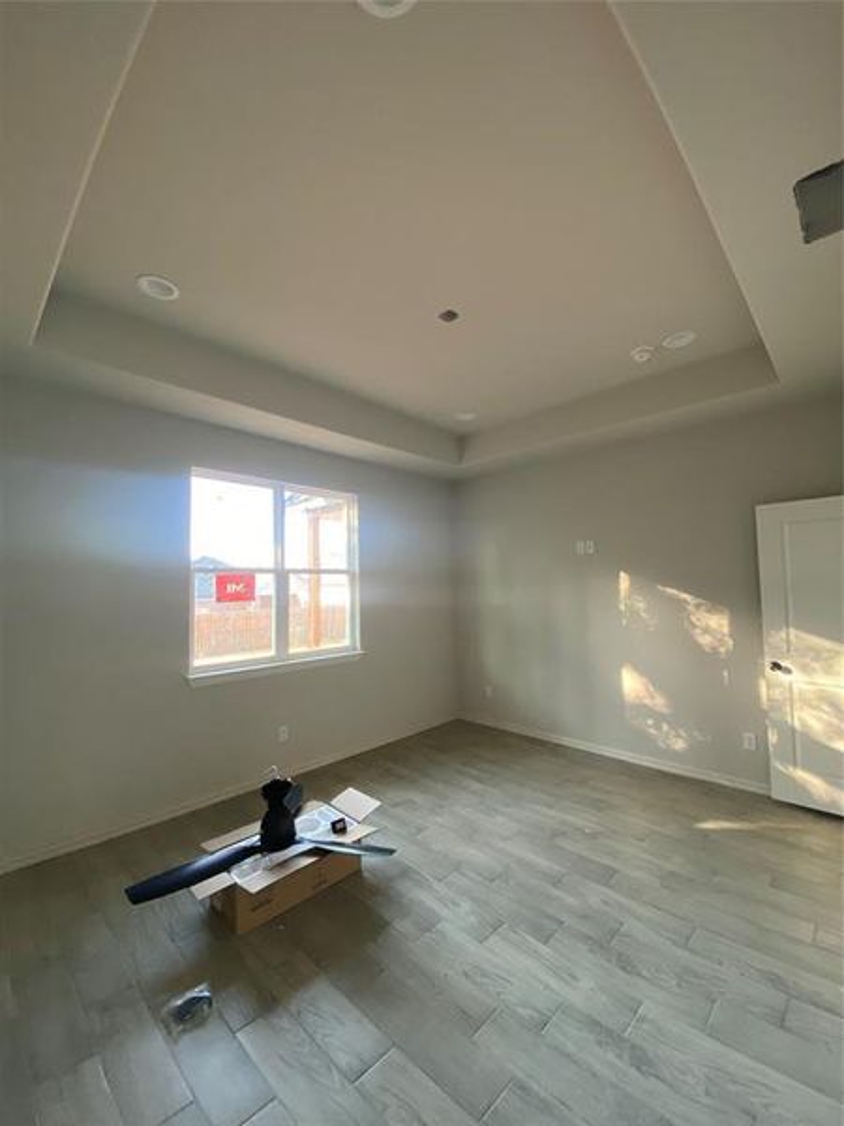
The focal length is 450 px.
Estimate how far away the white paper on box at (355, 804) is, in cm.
271.5
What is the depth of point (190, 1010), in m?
1.65
